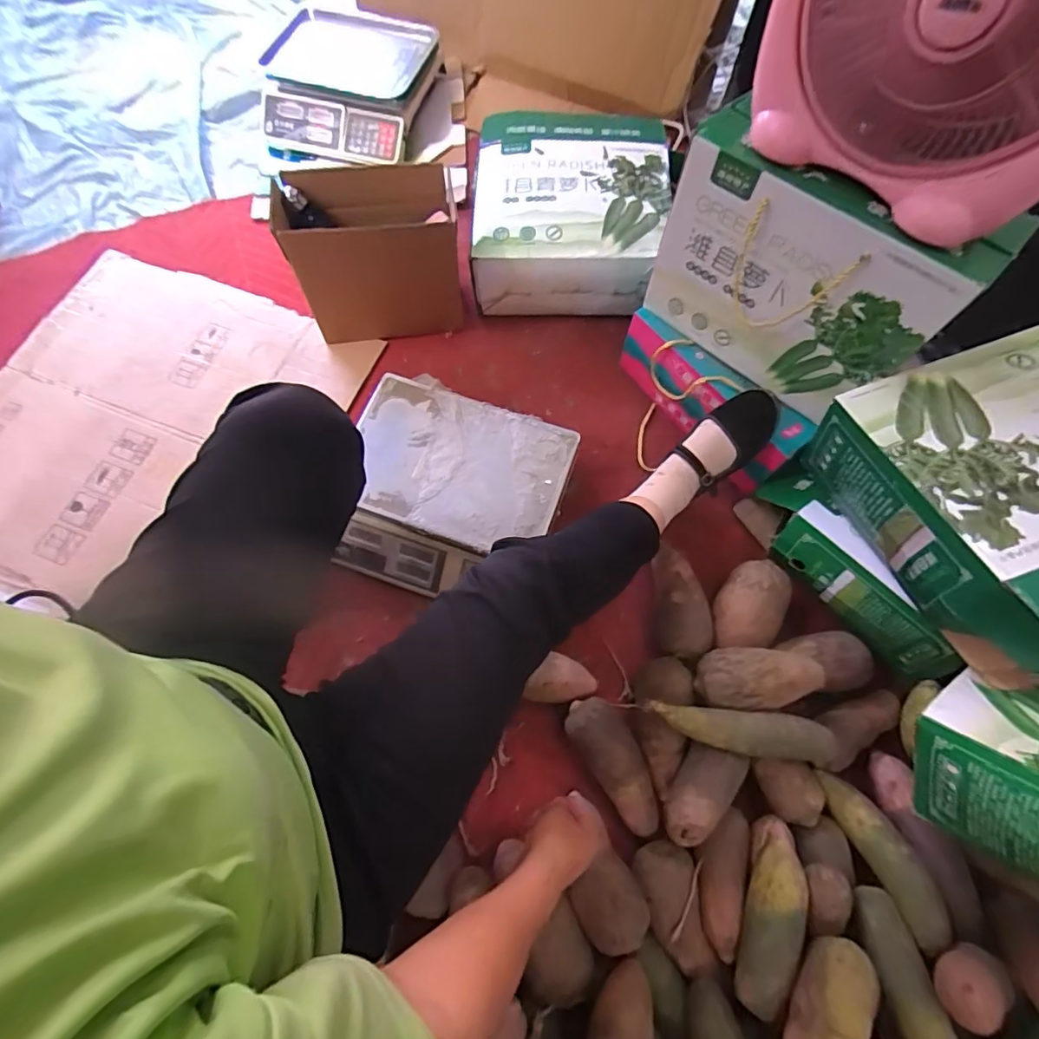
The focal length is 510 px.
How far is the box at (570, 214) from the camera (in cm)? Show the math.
Edge pixels: (570, 113), (570, 316)
Actual size ≈ 38.7 cm
Size in pixels = 316 - 113 = 203 px
Depth = focal length × actual size / size in pixels = 510 × 38.7 / 203 = 97.2 cm
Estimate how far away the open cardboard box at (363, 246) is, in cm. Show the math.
Edge pixels: (269, 226), (457, 226)
Actual size ≈ 32.2 cm
Size in pixels = 457 - 269 = 188 px
Depth = focal length × actual size / size in pixels = 510 × 32.2 / 188 = 87.4 cm
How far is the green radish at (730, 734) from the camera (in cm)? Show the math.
Edge pixels: (648, 710), (833, 734)
Actual size ≈ 24.0 cm
Size in pixels = √((833 - 648)² + (734 - 710)²) = 187 px
Depth = focal length × actual size / size in pixels = 510 × 24.0 / 187 = 65.5 cm
